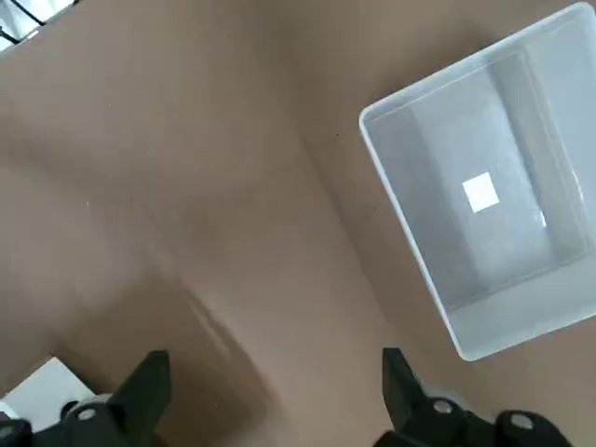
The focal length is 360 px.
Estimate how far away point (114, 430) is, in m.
0.09
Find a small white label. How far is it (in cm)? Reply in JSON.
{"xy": [479, 188], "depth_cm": 47.8}
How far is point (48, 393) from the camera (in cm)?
43.4
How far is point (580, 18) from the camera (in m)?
0.35
